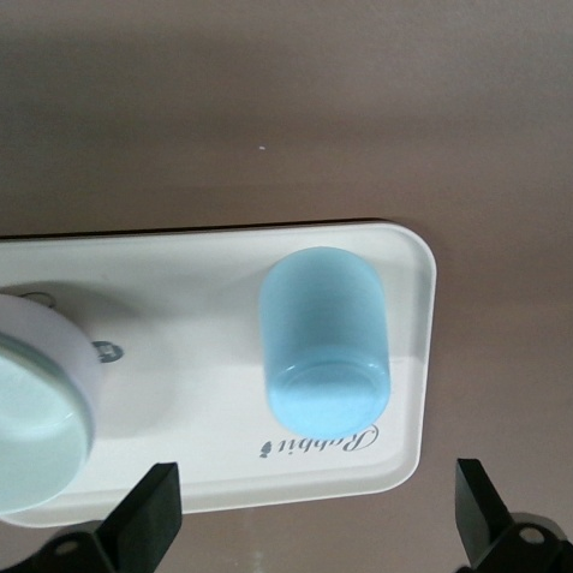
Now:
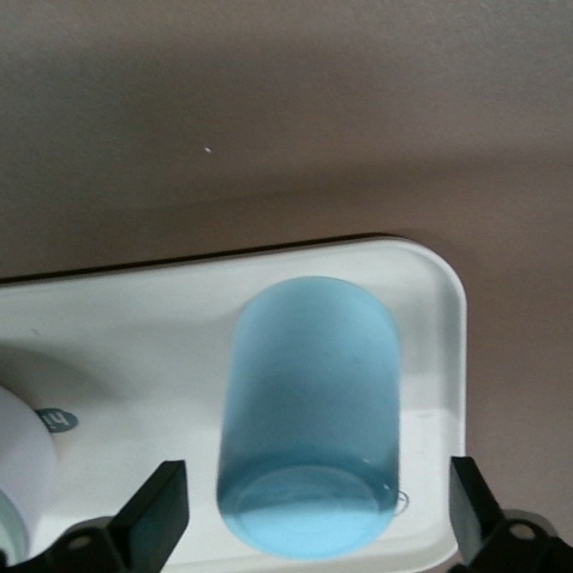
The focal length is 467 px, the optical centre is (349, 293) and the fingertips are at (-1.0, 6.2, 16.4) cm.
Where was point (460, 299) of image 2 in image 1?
[432, 271]
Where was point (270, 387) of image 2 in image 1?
[306, 316]
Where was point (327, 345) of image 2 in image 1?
[341, 292]
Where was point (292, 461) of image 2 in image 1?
[328, 357]
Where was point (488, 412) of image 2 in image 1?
[444, 360]
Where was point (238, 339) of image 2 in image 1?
[267, 290]
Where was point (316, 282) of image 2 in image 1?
[329, 251]
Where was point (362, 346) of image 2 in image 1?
[364, 296]
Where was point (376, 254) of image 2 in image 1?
[374, 233]
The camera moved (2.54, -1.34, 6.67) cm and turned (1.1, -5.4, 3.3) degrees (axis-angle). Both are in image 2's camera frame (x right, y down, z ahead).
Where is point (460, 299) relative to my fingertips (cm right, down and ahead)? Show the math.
In image 1: (432, 271)
Lens distortion: small
With the camera's turn undone = (432, 271) rotated by (-1.1, 5.4, -3.3) degrees = (477, 273)
Shift in y = 273 - 299 = -26 px
Pixels from centre = 273 - 293 = -20 px
Depth = (focal length × move down - pixels from centre × move ahead) / shift = (467 × (-1.34) - (-20) × 6.67) / (-26) = (-625.78 - (-133.4)) / (-26) = -492.38 / (-26) = 18.9 cm
Right of the camera = (x - centre x) × depth / focal length = (460 - 349) × 18.9 / 467 = 4.5 cm
Down from the camera = (y - centre y) × depth / focal length = (299 - 293) × 18.9 / 467 = 0.2 cm
Offset = (right, down, depth) - fingertips = (4.5, 0.2, 18.9) - (-1.0, 6.2, 16.4) = (5.5, -6.0, 2.5) cm
If I closed now, would that point be between the fingertips? no
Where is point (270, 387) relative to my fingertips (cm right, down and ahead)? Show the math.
In image 1: (306, 316)
Lens distortion: small
With the camera's turn undone = (306, 316) rotated by (-1.1, 5.4, -3.3) degrees = (352, 326)
Shift in x = 352 - 270 = 82 px
Pixels from centre = 352 - 349 = 3 px
Depth = (focal length × move right - pixels from centre × move ahead) / shift = (467 × 2.54 - 3 × 6.67) / 82 = (1186.18 - 20.01) / 82 = 1166.17 / 82 = 14.2 cm
Right of the camera = (x - centre x) × depth / focal length = (270 - 349) × 14.2 / 467 = -2.4 cm
Down from the camera = (y - centre y) × depth / focal length = (387 - 293) × 14.2 / 467 = 2.9 cm
Offset = (right, down, depth) - fingertips = (-2.4, 2.9, 14.2) - (-1.0, 6.2, 16.4) = (-1.4, -3.3, -2.2) cm
If I closed now, would that point be between the fingertips? no
